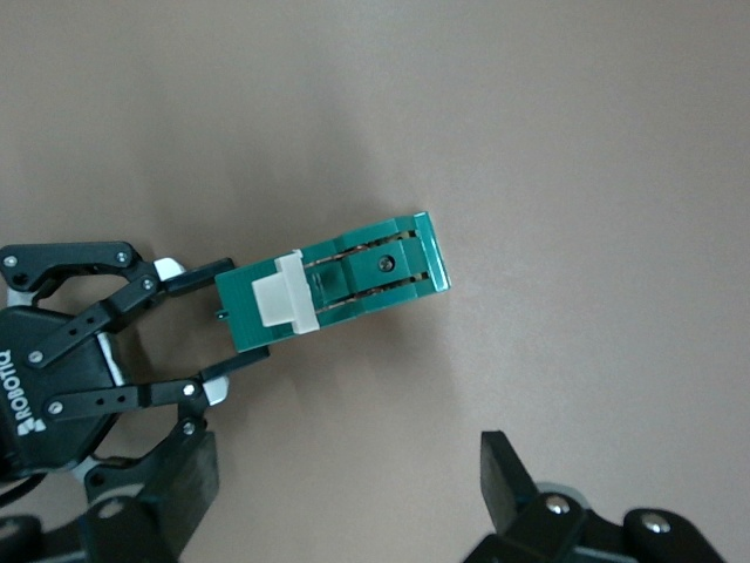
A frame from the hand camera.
Measured sideways from the fingers, the position of the switch at (341, 282) is 0.7 centimeters to the left.
Only counting the approach direction, the switch at (341, 282) is forward of the fingertip plane by 7.7 centimeters.
